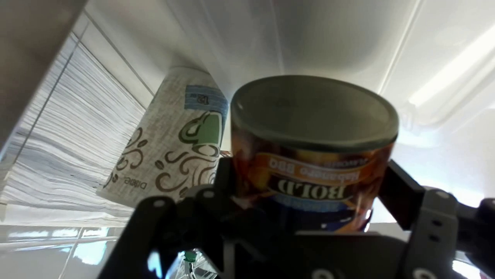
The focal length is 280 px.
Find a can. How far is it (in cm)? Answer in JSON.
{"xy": [315, 126], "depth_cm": 11.6}
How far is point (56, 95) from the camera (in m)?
0.20
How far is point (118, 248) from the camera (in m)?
0.09
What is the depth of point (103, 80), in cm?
24.7
